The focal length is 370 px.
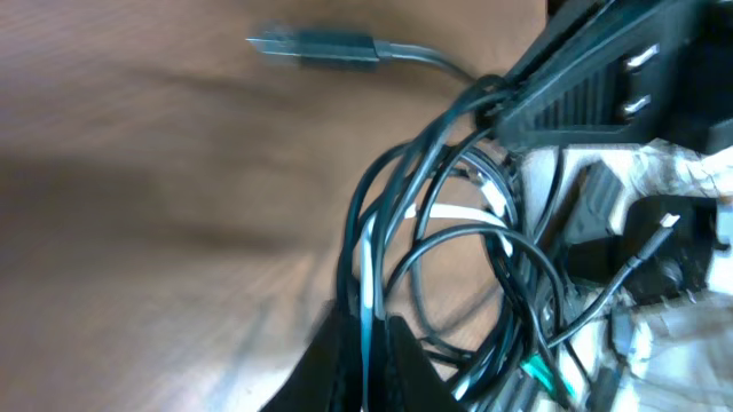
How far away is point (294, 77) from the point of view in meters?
0.391

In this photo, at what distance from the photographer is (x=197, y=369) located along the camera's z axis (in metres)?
0.277

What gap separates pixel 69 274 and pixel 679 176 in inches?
29.99

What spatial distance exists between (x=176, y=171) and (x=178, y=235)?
0.184ft

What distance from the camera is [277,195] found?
1.128 ft

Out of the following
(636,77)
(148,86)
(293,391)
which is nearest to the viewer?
(293,391)

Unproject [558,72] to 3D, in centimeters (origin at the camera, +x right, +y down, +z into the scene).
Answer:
(7.8, -5.5, 15.2)

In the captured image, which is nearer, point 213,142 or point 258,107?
point 213,142

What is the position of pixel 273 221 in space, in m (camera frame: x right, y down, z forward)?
(-0.087, 0.014, 0.335)

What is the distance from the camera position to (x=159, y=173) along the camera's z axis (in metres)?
0.308

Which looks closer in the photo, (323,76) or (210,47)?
(210,47)

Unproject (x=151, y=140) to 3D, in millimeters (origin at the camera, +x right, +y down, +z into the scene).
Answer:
(-185, -56, 314)

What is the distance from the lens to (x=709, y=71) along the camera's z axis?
0.150m

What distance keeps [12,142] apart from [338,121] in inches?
10.47

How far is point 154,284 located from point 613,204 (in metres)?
0.559

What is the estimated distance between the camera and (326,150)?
1.244 ft

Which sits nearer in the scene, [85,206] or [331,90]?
[85,206]

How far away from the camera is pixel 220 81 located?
0.355 m

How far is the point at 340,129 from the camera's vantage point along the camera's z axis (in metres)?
0.394

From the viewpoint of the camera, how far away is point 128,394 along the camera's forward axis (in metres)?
0.256

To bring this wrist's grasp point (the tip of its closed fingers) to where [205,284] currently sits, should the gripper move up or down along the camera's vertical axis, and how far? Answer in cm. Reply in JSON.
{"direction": "down", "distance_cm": 2.9}

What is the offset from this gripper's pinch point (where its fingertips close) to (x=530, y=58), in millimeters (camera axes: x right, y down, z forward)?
(71, -97, 65)

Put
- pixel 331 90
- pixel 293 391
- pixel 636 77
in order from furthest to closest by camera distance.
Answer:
pixel 331 90
pixel 636 77
pixel 293 391

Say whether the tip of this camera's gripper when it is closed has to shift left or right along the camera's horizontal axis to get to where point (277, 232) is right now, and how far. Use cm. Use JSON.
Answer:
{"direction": "left", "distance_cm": 8.1}

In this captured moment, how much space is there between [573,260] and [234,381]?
0.366 metres

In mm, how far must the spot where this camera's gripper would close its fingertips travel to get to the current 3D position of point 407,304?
276

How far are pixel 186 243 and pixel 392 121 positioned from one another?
9.82 inches
